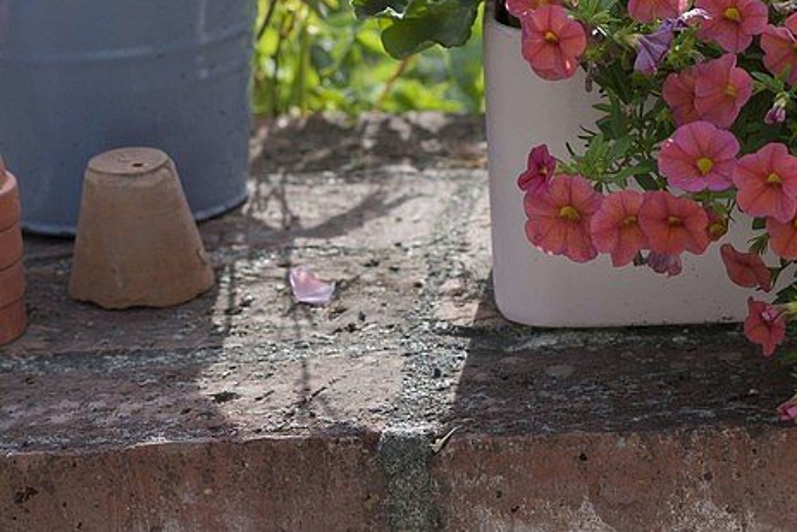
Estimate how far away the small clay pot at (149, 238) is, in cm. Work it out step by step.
Opposite edges: (140, 146), (140, 309)
Actual span: about 6.6 cm
Span in pixels = 309 - 146 = 163 px
Focal length: about 6170 px
Depth = focal length * actual span / span in pixels = 6170 * 6.6 / 163 = 249.8 cm
